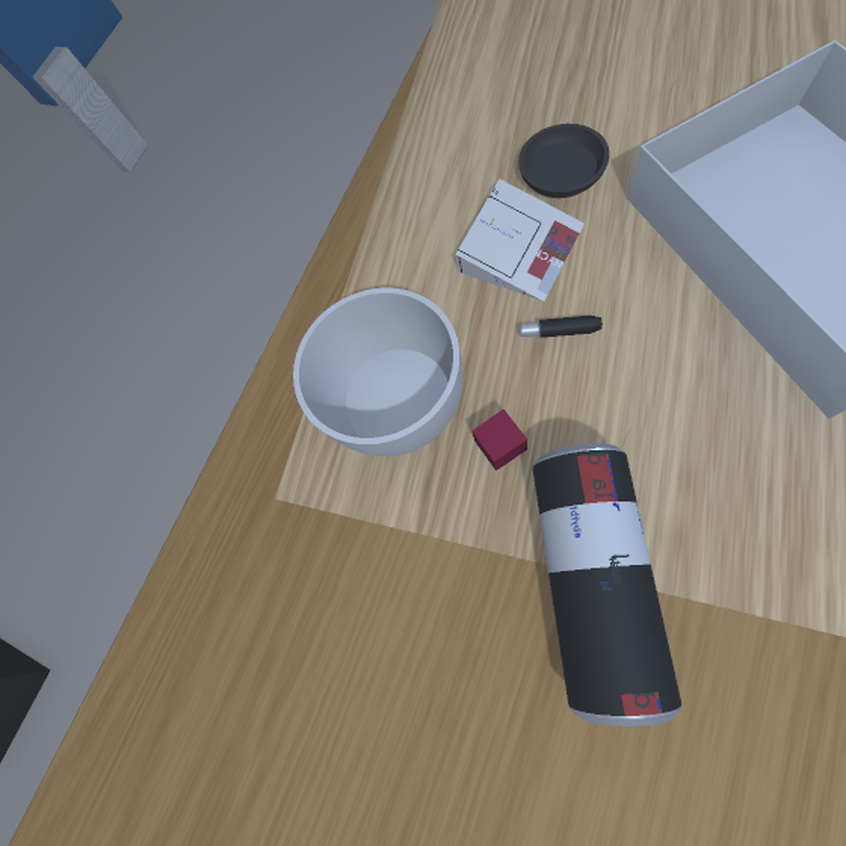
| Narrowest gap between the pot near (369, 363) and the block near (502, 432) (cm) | 1.5 cm |
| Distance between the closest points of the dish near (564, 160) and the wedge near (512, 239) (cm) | 0.7 cm |
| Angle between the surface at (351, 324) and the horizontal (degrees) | 85 degrees |
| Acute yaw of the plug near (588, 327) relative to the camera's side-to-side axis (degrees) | 0 degrees |
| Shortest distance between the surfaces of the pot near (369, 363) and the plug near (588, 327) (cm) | 5.1 cm |
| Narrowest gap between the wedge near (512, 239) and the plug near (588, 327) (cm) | 2.0 cm |
